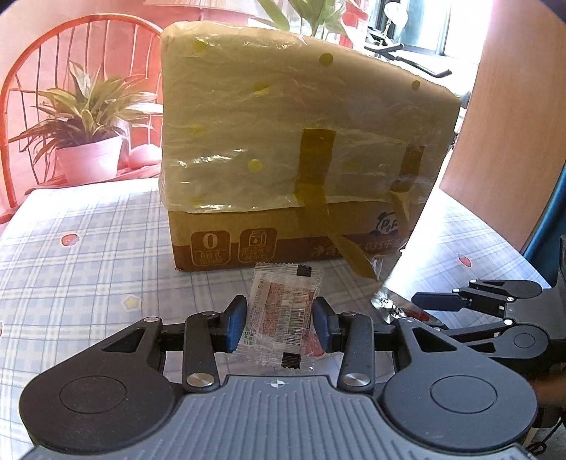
At what distance from the camera does point (308, 98) appear? A rough figure will do. Tell me briefly. -> It's 17 cm away.
What's the camera depth reading for point (392, 241)? A rough figure will do. Tell me briefly. -> It's roughly 31 cm from the lens.
Of point (152, 149) and point (140, 334), which has the smaller depth? Tell me briefly. -> Point (140, 334), by the look of it.
What's the depth to point (425, 210)? A rough figure will do. Tell me briefly. -> It's roughly 45 cm from the lens.
